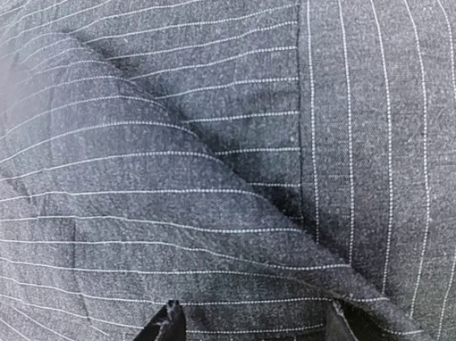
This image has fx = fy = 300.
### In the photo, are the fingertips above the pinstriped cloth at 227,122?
No.

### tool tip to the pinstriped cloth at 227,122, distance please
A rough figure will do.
Something like 0.07 metres.

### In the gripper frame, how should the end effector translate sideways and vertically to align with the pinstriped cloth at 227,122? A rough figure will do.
Shift 0.01 metres left and 0.06 metres up.

